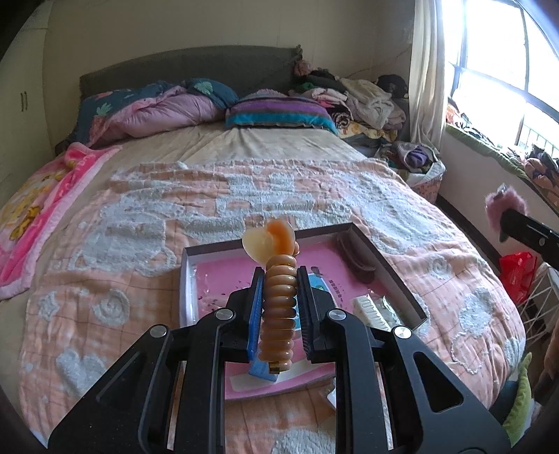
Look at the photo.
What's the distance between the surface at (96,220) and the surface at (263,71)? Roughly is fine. 1.81 m
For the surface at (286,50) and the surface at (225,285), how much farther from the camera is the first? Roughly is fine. 1.25 m
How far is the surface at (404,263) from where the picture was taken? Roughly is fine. 0.34 m
